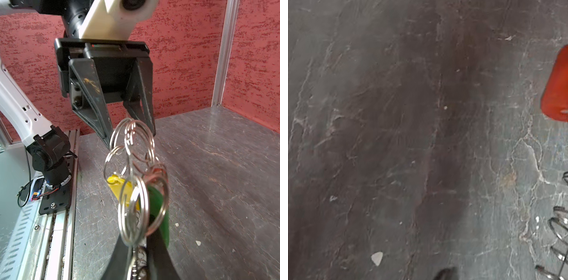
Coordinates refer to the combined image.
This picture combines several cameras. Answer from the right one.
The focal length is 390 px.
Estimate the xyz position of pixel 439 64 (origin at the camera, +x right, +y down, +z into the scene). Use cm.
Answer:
(1.2, -7.0, 39.4)

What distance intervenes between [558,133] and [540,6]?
0.454ft

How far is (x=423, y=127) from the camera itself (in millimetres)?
376

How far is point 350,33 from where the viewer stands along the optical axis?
418 millimetres

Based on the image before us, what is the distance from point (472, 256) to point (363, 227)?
9.0cm

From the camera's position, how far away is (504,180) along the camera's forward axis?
0.350 m

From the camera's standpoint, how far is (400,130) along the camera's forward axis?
379 mm

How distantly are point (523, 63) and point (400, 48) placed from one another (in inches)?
4.83

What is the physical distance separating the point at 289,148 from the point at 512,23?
22.9 centimetres

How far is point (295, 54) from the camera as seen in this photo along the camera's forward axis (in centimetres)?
41.9

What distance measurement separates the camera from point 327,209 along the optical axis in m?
0.367

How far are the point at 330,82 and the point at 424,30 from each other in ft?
0.320

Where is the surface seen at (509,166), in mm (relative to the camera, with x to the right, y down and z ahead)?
(73, 22, 353)

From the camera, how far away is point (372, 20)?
421 mm

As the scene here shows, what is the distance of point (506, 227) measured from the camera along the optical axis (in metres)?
0.338

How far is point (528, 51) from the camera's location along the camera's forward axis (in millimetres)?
385

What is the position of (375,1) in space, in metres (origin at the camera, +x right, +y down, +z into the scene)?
(-0.053, -0.137, 0.428)
